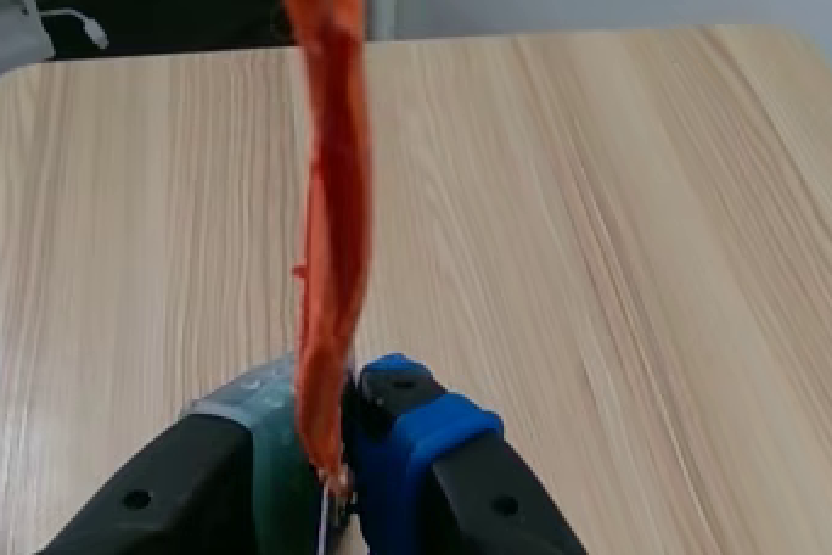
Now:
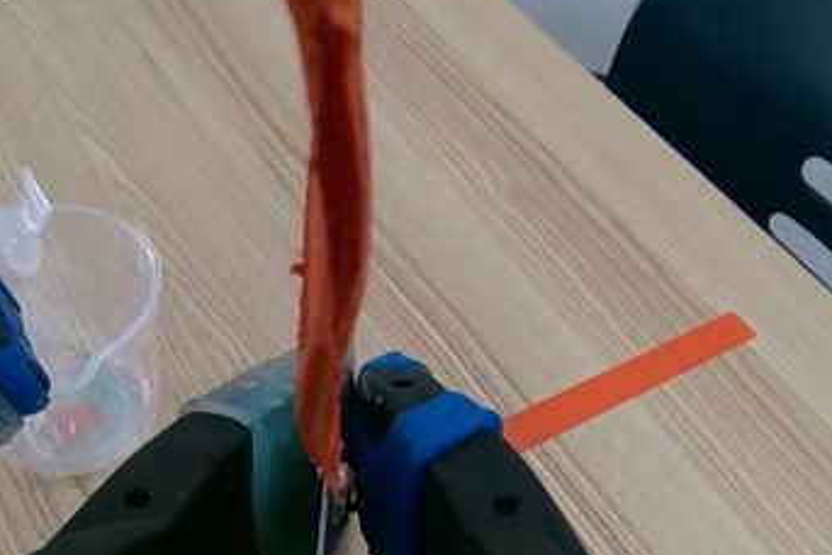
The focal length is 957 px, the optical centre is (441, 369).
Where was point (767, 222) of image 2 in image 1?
out of view
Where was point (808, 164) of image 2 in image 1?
out of view
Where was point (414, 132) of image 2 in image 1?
out of view
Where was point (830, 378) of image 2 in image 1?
out of view
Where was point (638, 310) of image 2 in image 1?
out of view
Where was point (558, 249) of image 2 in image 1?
out of view
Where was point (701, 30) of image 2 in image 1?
out of view
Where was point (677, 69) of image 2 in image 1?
out of view
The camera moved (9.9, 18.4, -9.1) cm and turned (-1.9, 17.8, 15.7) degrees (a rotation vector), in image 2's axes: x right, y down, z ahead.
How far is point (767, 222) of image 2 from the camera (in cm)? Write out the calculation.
Match in image 1: out of view, so can't triangulate
Depth ~ 72.3 cm
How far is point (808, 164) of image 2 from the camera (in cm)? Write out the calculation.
Match in image 1: out of view, so can't triangulate
Depth ~ 69.7 cm
